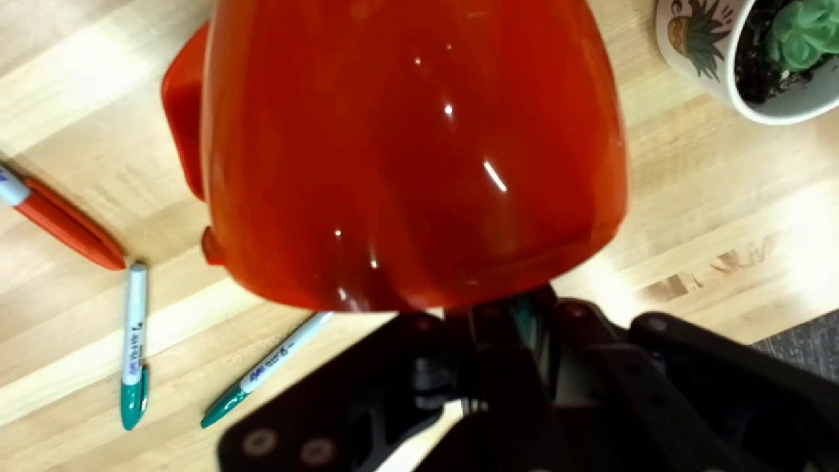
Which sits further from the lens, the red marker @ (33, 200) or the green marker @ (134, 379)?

The green marker.

